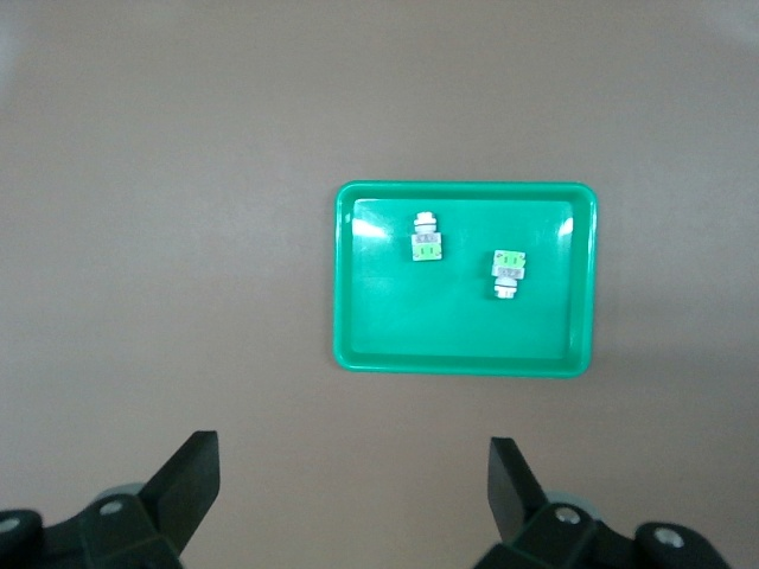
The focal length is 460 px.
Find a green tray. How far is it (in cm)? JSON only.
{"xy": [418, 317], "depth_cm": 62.9}
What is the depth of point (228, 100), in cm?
62.6
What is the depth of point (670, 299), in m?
0.61
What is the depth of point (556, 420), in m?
0.63
